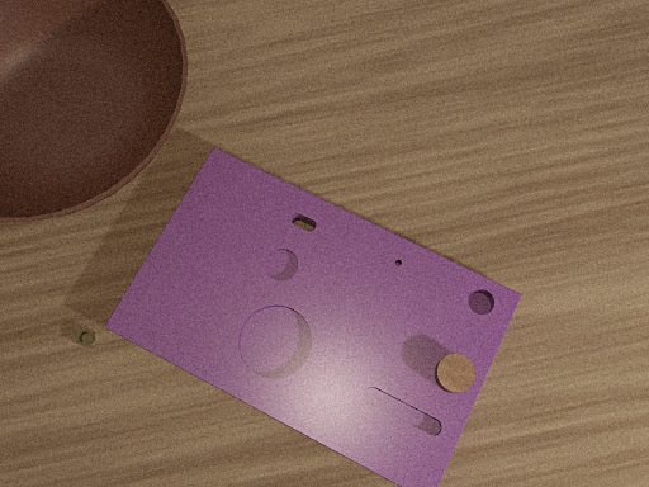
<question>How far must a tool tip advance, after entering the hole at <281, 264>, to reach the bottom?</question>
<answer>0.3 centimeters</answer>
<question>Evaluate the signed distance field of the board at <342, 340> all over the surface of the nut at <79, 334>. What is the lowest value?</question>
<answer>1.0 centimeters</answer>
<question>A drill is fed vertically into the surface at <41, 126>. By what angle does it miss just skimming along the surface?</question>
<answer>90°</answer>
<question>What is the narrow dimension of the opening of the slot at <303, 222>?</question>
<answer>0.8 centimeters</answer>
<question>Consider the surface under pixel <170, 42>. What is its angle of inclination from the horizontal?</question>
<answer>62°</answer>
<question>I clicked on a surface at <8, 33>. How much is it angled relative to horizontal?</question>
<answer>42°</answer>
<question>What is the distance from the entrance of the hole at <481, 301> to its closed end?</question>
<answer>1.0 centimeters</answer>
